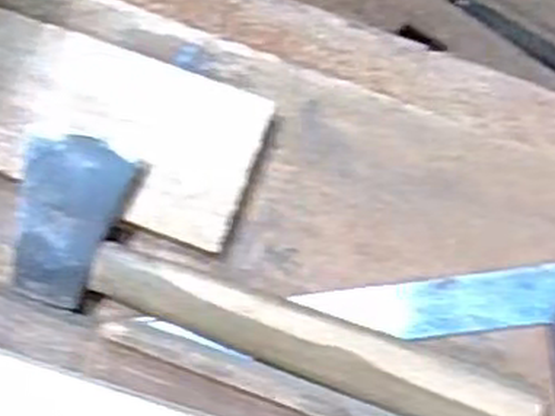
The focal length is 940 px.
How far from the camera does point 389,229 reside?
63.7 cm

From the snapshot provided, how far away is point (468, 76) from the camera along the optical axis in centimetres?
68.0

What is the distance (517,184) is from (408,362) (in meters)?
0.14

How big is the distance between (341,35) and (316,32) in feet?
0.06

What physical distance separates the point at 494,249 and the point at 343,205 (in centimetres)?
10.1

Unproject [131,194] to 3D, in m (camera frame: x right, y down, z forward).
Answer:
(-0.095, -0.009, 0.607)

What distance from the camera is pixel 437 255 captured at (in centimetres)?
63.5

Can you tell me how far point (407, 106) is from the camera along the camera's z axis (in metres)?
0.65

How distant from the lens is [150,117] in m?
0.61

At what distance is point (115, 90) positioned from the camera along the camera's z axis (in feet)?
2.04

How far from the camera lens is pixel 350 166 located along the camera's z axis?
64.1 centimetres

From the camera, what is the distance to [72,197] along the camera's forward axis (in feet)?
1.94

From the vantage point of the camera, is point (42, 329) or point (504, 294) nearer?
point (42, 329)

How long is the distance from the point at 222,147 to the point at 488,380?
22.2 cm

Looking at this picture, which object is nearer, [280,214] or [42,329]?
[42,329]

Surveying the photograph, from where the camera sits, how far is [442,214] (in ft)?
2.09

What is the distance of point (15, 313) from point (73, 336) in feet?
0.13

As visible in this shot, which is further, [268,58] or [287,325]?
[268,58]

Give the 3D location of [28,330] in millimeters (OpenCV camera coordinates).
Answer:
(-151, 74, 552)

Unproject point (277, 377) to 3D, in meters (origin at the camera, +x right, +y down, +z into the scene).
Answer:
(0.000, 0.097, 0.533)
